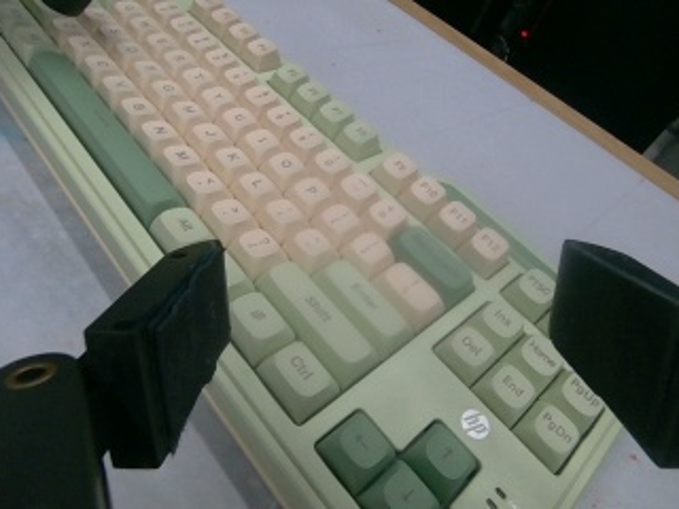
distance camera point (185, 51)
A rough figure will do. About 249 millimetres
distance camera point (291, 39)
A rough figure will do. About 370 millimetres
distance camera point (304, 183)
A rough figure will do. About 204 millimetres
distance camera point (385, 261)
A rough figure will do. About 186 millimetres
distance camera point (576, 223)
A rough figure will do. About 302 millimetres
distance camera point (453, 47)
A rough figure will do. About 456 millimetres
Is point (257, 166) less than 100 millimetres out from the lens? Yes or no? No
what's the real distance point (453, 47) to point (257, 166)
A rough figure will do. About 332 millimetres
